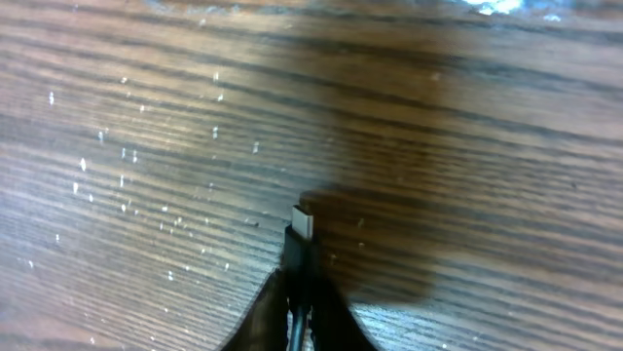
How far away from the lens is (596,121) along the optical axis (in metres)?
0.07

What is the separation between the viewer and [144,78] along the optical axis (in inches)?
3.50

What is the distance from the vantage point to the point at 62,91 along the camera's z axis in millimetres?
97

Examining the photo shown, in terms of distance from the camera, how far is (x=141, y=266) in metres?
0.11

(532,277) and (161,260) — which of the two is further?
(161,260)

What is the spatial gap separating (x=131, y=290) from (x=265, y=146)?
0.08 m

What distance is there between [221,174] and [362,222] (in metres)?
0.04

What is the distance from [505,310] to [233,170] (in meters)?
0.08

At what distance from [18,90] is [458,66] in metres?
0.13

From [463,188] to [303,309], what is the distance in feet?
0.17

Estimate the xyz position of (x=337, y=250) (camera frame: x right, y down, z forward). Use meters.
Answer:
(0.008, 0.022, 0.091)

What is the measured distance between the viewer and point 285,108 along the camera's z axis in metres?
0.08

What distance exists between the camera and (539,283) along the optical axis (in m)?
0.08

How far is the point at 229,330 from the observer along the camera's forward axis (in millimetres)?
112

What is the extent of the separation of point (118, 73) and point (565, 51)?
0.11 metres

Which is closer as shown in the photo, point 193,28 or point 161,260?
point 193,28

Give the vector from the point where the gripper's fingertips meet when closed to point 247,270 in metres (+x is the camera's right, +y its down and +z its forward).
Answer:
(-0.019, -0.004, 0.006)

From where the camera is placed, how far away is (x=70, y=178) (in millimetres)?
108

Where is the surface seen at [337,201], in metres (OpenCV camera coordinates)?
(0.008, 0.007, 0.086)

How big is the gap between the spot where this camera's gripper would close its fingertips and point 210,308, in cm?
4.0

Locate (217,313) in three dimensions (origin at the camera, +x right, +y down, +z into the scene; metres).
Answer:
(-0.032, 0.049, 0.110)

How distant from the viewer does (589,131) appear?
0.219ft

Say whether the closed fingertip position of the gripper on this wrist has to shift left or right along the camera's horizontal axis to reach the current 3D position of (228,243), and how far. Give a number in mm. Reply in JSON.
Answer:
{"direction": "left", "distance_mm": 25}

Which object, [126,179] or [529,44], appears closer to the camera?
[529,44]

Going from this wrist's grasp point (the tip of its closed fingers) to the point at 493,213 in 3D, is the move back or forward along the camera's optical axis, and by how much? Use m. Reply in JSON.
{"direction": "back", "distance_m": 0.018}
